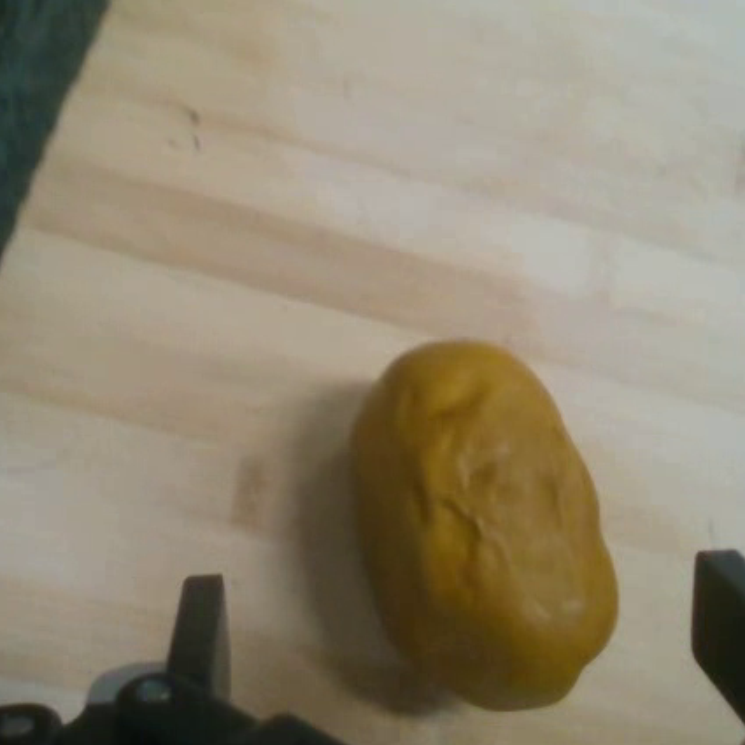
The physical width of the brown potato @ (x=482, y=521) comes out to 58 mm.
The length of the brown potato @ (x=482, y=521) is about 90 mm.
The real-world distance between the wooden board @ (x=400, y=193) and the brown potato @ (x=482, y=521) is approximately 120 mm.
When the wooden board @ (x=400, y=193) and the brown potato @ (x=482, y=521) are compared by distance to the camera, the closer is the brown potato.
